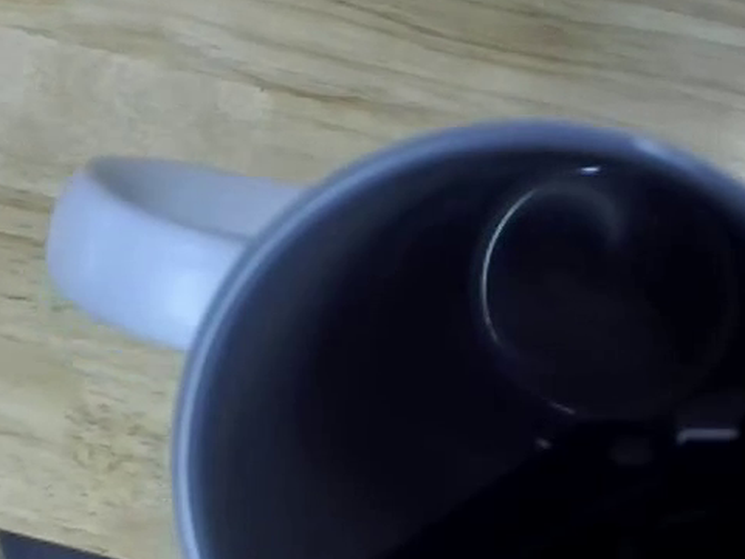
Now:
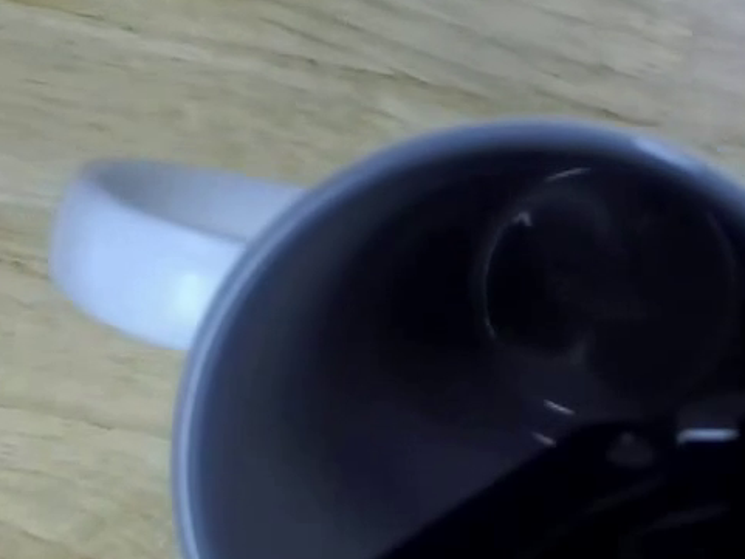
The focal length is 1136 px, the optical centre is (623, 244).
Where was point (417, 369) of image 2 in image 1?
moved
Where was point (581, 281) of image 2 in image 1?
moved
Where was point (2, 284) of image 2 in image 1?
out of view
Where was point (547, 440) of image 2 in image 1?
moved
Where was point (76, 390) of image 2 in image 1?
out of view
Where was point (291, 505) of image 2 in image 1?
moved
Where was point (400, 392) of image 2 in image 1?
moved
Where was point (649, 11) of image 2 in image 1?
out of view
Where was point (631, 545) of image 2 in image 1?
on the gripper
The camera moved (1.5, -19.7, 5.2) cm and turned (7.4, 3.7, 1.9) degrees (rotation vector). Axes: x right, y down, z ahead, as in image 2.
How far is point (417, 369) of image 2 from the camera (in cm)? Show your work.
Match in image 1: it moved, so can't triangulate
Depth ≈ 20.8 cm
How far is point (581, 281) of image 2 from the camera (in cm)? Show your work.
Match in image 1: it moved, so can't triangulate
Depth ≈ 24.1 cm
